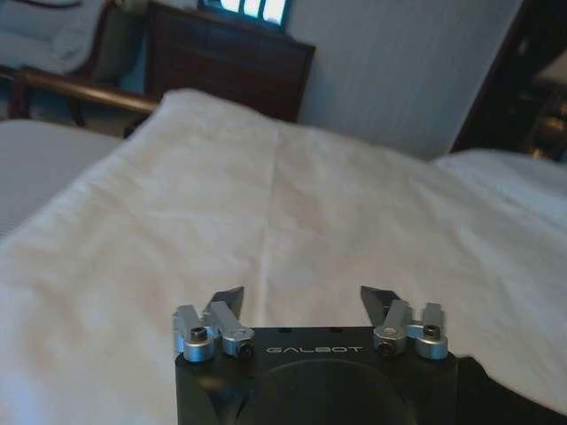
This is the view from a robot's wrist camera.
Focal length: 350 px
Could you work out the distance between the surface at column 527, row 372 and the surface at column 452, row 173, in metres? 1.00 meters
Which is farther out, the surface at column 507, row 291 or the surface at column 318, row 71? the surface at column 318, row 71
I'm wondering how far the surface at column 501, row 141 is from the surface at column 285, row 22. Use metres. 2.06 meters
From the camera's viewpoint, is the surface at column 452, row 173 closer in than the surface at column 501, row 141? yes
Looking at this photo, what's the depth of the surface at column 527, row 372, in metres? 0.38 meters
